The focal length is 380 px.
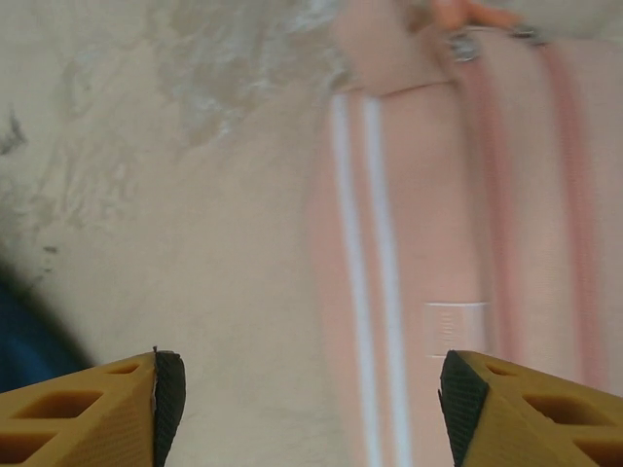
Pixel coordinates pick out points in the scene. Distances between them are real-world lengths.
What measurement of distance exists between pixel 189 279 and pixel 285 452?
0.114 m

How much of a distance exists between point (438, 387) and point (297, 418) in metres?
0.087

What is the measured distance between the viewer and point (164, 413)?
84mm

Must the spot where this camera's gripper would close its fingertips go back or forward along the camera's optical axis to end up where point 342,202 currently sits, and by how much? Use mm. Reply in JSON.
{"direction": "forward", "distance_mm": 71}

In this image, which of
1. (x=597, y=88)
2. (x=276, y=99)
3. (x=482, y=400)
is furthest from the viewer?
(x=276, y=99)

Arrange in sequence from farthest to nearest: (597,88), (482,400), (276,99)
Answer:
(276,99), (597,88), (482,400)

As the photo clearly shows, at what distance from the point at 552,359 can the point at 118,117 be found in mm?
241

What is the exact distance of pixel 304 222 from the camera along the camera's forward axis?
18.6 centimetres

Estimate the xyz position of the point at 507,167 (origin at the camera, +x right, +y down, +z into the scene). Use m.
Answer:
(0.068, -0.022, 0.131)

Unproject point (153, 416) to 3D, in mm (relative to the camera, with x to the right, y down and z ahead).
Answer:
(-32, 39, 79)

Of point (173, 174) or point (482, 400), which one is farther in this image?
point (173, 174)

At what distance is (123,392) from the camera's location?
7.0cm

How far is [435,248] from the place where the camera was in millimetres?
153

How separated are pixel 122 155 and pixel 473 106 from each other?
0.597 feet

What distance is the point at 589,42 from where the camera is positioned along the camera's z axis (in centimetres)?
13.4

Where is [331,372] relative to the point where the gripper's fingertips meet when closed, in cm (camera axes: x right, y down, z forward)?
(1.1, 3.9, 10.3)

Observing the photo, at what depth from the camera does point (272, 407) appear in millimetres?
217

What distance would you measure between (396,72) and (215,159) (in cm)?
9.9

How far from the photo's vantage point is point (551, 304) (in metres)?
0.151

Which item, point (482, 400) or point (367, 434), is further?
point (367, 434)

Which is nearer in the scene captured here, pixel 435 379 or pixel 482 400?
pixel 482 400

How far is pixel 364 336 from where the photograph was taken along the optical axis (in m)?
0.172

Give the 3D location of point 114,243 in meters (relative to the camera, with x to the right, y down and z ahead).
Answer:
(-0.118, 0.008, 0.230)

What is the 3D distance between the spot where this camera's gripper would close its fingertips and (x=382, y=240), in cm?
7.8

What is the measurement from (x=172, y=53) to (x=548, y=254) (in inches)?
7.57

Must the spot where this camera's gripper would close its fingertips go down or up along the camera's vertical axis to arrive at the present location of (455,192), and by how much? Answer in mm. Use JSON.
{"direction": "up", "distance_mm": 48}

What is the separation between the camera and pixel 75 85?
21.5cm
